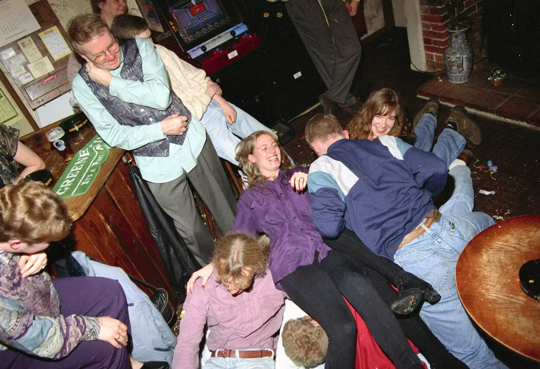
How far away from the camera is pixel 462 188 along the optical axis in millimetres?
2260

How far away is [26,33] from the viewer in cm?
396

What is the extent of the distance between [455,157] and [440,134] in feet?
0.86

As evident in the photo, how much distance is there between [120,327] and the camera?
1.73 meters

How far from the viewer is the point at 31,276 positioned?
1.58 metres

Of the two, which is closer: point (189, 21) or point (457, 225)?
point (457, 225)

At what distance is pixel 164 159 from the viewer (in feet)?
7.69

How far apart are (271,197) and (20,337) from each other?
4.41ft

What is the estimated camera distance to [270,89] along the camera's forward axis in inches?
155

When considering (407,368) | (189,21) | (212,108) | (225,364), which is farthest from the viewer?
(189,21)

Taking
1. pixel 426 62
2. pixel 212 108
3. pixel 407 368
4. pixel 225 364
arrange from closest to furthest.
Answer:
pixel 407 368 → pixel 225 364 → pixel 212 108 → pixel 426 62

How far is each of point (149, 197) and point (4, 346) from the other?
45.0 inches

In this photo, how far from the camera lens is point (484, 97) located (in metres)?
3.50

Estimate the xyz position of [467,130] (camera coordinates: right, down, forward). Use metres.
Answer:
(1.59, -0.44, 2.98)

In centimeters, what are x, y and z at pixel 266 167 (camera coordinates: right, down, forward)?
(-2, -11, 229)

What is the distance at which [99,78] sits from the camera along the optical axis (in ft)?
6.70

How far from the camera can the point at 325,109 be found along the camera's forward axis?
13.0ft

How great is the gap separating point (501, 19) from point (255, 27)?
2385mm

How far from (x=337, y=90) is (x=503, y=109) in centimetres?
151

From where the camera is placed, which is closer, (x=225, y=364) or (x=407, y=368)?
(x=407, y=368)

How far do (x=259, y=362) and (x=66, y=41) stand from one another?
404 centimetres

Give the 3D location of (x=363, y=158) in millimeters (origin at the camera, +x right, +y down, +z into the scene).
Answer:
(479, -135, 1890)
